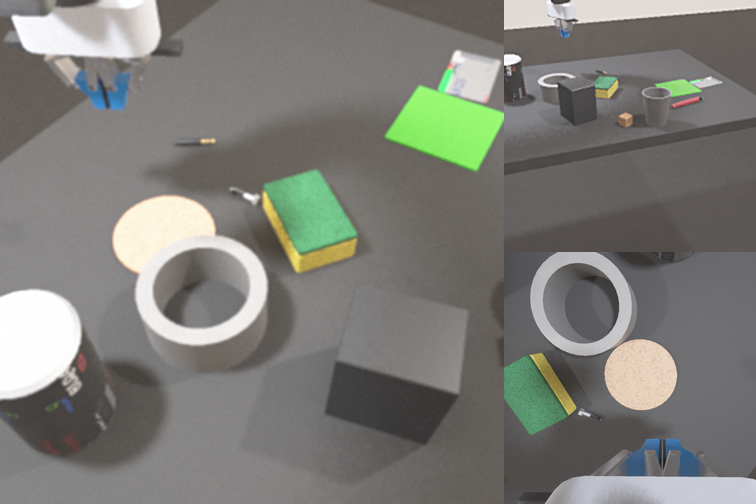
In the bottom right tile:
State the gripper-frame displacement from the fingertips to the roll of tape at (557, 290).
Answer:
11.5 cm left / 12.5 cm up / 10.4 cm forward
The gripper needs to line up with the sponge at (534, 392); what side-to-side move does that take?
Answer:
15.1 cm left
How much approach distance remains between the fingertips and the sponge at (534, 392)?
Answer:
10.1 cm
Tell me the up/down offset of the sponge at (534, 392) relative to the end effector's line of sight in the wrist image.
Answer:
1.0 cm up
